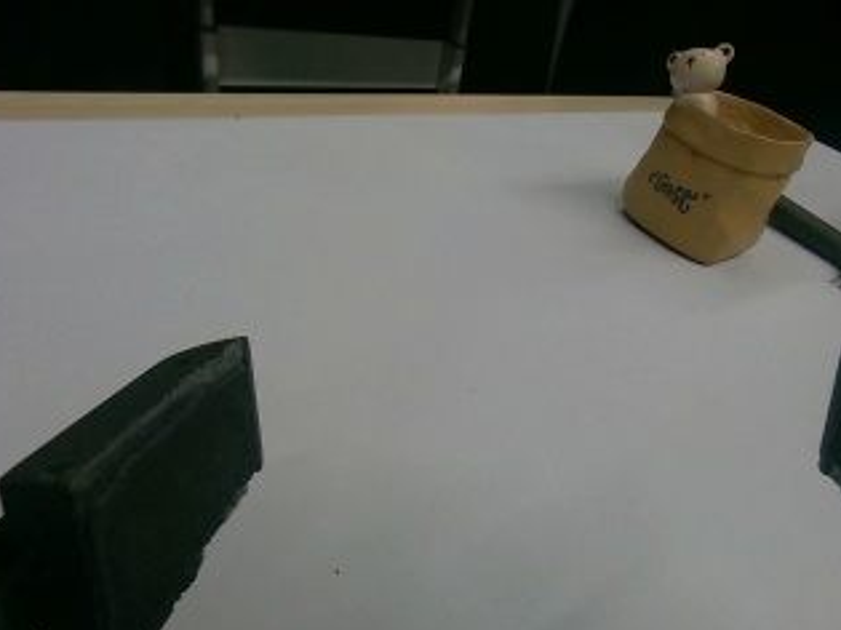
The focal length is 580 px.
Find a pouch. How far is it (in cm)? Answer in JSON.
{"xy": [714, 193], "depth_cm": 31.0}
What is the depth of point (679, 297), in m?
0.30
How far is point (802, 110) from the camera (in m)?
1.41
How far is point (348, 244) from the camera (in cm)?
27.2
